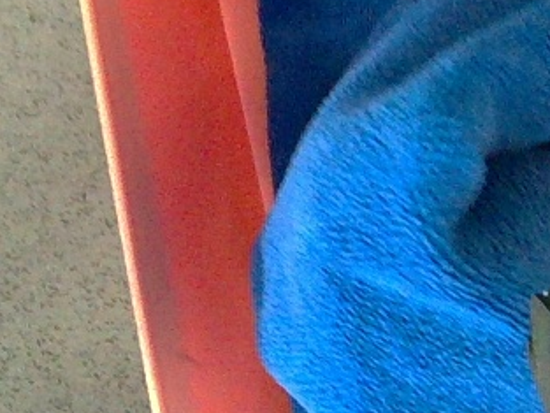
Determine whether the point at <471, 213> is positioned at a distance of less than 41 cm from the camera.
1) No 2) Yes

2)

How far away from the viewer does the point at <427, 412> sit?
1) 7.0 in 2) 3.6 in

1)

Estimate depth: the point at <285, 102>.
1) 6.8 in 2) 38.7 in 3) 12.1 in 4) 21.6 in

3)

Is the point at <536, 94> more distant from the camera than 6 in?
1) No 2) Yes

2)

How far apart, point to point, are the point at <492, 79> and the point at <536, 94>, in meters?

0.015 m.

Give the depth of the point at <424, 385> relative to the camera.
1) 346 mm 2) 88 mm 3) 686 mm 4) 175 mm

4)

